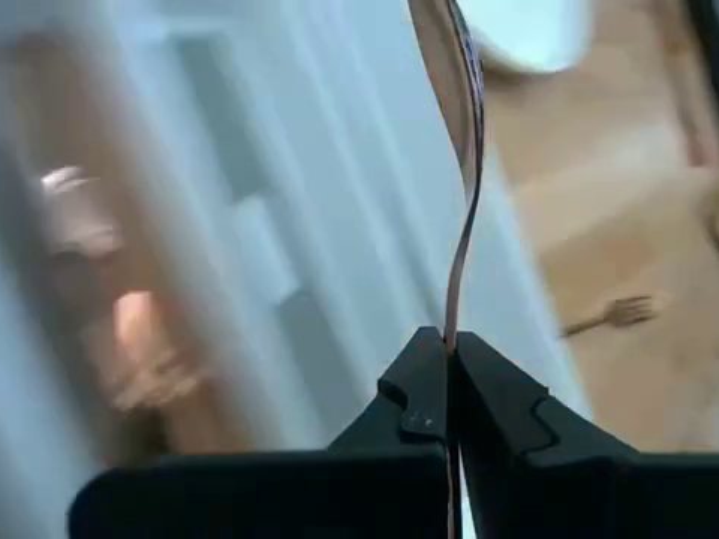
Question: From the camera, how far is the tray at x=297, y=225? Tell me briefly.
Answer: Looks like 0.209 m.

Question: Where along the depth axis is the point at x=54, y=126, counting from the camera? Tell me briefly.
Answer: The depth is 0.169 m.

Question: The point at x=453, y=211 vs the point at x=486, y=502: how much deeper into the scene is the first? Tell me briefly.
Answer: 0.173 m behind.

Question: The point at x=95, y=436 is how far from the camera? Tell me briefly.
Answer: It's roughly 0.158 m from the lens.

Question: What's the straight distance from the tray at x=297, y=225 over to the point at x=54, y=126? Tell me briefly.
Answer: Close to 0.089 m.

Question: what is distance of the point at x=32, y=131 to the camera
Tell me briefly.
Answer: 0.165 m or so.

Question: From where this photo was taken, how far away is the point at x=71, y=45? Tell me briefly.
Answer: 0.175 m from the camera.

